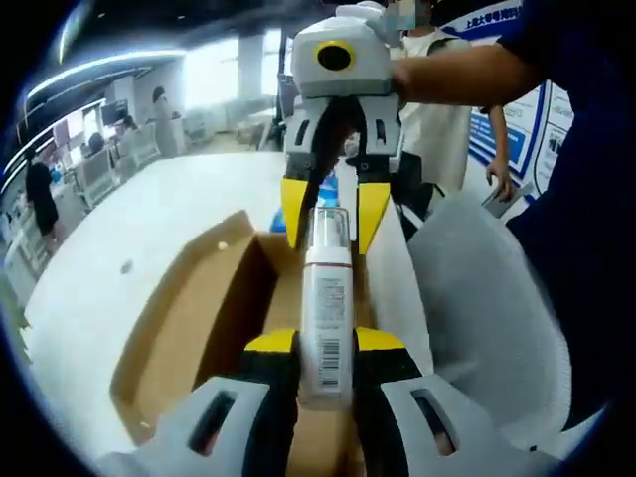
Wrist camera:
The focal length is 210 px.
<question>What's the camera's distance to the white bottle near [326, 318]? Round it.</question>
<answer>Approx. 10 cm.</answer>
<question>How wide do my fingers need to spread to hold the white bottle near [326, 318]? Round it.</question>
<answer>Approx. 3 cm.</answer>
